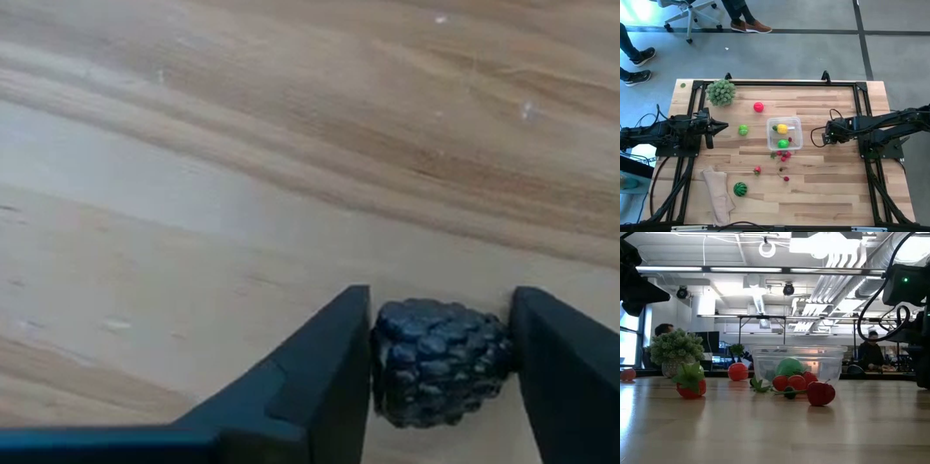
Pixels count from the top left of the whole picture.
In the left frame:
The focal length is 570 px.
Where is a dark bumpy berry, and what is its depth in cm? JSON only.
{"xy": [437, 365], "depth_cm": 9.6}
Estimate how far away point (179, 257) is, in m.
0.117
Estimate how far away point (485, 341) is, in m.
0.100
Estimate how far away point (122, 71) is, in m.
0.111
